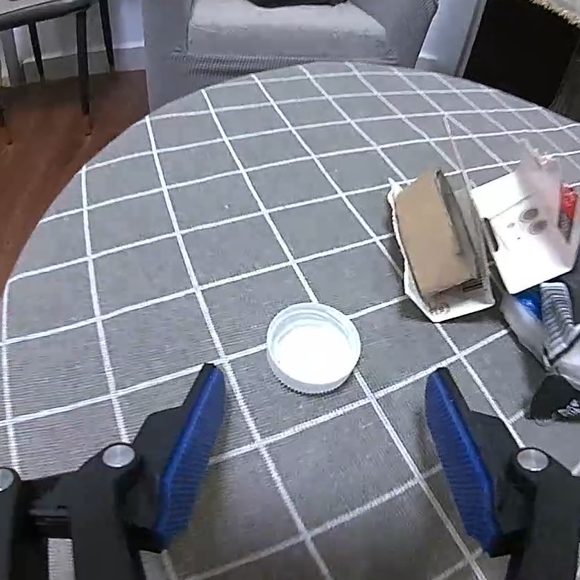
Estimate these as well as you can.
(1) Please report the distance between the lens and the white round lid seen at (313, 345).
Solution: 14.4 centimeters or so.
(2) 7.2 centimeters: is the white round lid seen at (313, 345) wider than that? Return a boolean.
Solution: false
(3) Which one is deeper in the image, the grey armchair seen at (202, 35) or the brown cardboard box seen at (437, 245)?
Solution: The farther one is the grey armchair.
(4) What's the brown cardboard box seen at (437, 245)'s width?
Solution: That'd be about 2.7 centimeters.
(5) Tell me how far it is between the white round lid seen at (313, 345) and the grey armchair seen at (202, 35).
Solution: Around 92.3 centimeters, point to point.
